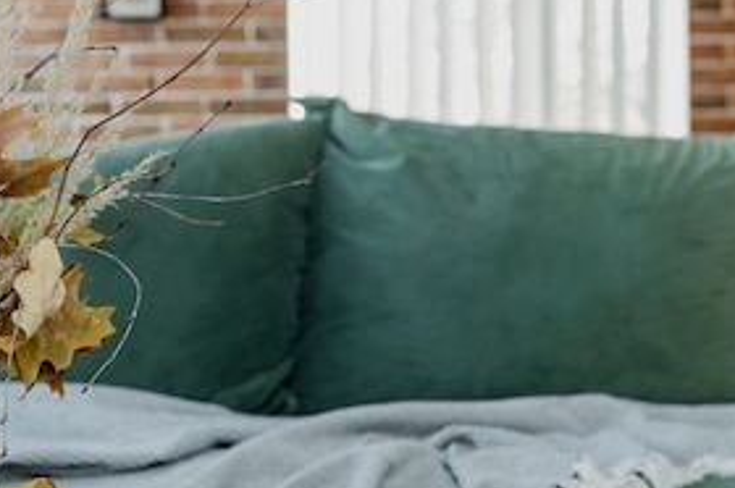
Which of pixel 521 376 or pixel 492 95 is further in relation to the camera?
pixel 492 95

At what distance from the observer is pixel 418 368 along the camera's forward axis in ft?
9.56

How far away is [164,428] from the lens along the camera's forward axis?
2659mm

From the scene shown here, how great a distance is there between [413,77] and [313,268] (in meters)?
4.43

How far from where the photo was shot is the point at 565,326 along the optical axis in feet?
9.56

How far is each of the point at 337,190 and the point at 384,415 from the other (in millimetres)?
449

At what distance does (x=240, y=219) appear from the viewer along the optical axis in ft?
9.68

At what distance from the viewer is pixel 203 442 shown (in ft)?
8.48

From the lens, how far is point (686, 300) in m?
2.92

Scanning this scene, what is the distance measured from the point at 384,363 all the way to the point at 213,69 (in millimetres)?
4354

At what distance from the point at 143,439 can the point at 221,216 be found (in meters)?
0.46

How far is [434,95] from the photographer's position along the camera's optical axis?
7.39m

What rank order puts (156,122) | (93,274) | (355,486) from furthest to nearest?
1. (156,122)
2. (93,274)
3. (355,486)

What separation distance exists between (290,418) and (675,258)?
60 cm

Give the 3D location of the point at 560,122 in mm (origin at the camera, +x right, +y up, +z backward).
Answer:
(691, 437, -7363)

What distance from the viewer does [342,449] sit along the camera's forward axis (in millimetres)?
2514

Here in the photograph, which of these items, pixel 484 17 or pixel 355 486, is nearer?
pixel 355 486

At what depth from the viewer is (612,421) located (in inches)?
108

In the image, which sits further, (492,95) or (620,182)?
(492,95)

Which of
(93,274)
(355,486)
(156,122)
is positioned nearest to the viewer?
(355,486)

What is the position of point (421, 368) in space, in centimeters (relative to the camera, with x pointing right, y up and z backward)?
(8, -18, -291)

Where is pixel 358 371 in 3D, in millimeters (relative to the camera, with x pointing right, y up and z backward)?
(-13, -182, -2939)

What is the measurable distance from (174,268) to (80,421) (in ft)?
1.15
